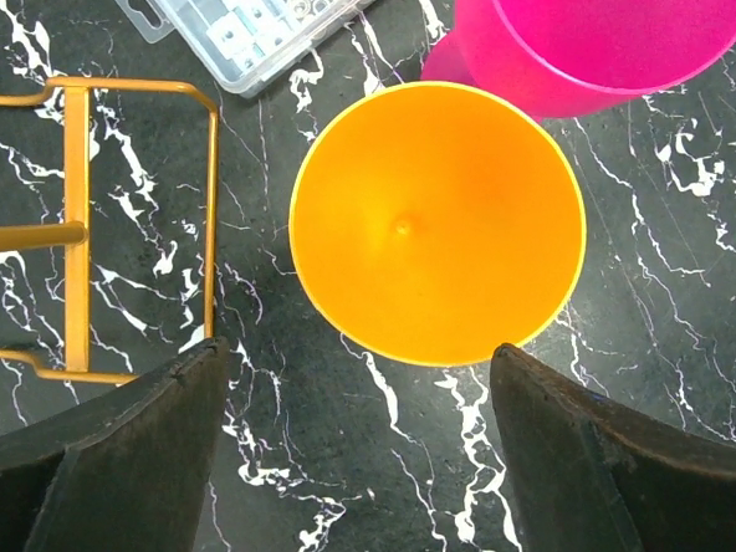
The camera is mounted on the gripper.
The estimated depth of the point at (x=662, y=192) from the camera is 31.9 centimeters.
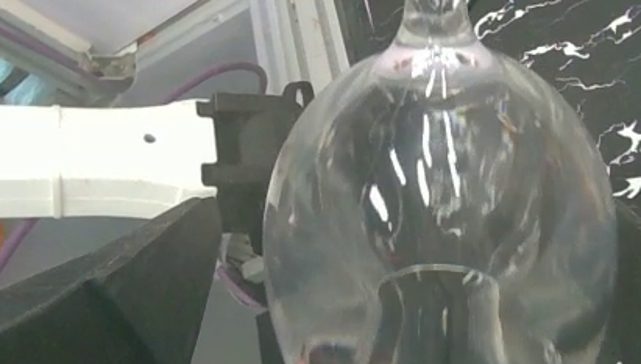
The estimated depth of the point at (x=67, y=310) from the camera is 9.6 centimeters.
